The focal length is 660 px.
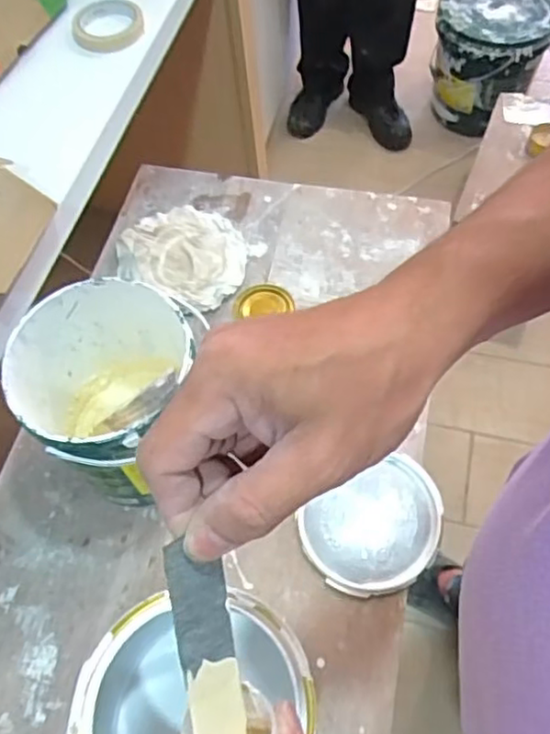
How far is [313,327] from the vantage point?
0.835 ft

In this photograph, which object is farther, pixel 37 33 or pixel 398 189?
pixel 398 189

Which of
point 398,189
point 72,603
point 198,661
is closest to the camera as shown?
point 198,661

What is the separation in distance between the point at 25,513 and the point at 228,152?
100.1 centimetres

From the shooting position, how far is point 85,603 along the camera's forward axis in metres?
0.701

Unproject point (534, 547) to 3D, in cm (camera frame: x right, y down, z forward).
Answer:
(11.0, 7.6, 27.9)

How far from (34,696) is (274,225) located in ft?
2.064

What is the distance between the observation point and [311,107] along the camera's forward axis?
1.858 metres

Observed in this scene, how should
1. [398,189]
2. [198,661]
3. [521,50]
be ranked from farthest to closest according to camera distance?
[398,189] > [521,50] > [198,661]

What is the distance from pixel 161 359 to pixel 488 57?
133.8cm

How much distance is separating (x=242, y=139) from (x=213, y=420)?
4.439 feet

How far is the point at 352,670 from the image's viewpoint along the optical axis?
2.150ft

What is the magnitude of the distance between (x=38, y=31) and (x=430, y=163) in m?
1.291

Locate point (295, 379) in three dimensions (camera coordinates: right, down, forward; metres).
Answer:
(0.008, 0.004, 0.242)

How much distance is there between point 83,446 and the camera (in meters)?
0.569

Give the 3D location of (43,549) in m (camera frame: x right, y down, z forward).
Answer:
(-0.249, 0.196, 0.728)

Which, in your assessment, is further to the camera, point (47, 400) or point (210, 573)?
point (47, 400)

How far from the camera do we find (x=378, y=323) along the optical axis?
0.832 feet

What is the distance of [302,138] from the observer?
73.95 inches

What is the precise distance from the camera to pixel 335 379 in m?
0.243

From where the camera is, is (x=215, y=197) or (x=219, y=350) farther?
(x=215, y=197)

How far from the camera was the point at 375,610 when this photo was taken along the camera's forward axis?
0.678 metres

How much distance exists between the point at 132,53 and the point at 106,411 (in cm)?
50.0
